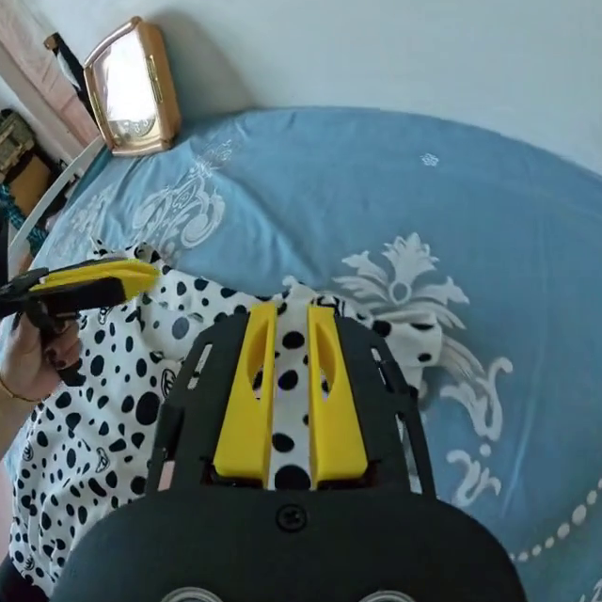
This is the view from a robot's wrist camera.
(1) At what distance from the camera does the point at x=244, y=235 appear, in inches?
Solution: 12.2
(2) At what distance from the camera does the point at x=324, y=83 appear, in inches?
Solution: 15.0
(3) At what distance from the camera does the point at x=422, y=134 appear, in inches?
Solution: 12.4
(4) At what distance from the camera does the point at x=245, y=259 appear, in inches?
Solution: 11.5
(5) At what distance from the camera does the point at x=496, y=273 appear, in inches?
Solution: 8.4
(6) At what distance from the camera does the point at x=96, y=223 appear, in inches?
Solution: 18.3
